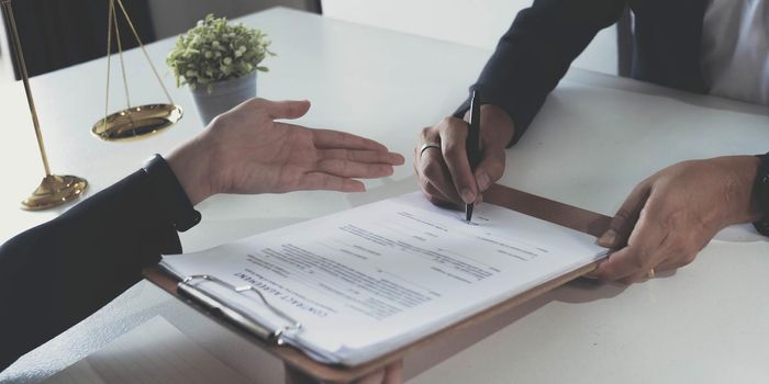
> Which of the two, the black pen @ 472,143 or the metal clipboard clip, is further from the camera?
the black pen
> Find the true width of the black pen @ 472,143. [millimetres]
~12 mm
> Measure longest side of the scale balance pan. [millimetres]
~89 mm
